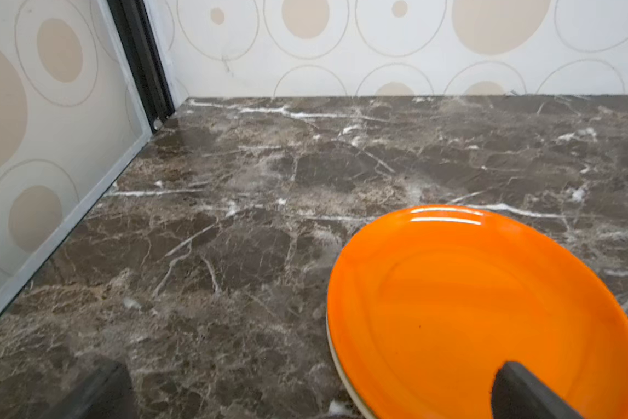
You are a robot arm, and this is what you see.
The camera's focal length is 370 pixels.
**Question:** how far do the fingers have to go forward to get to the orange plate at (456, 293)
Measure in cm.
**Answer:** About 10.5 centimeters

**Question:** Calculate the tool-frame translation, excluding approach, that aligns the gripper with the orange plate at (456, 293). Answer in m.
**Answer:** Right 0.089 meters; down 0.073 meters

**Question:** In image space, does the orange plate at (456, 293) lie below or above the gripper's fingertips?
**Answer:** Above

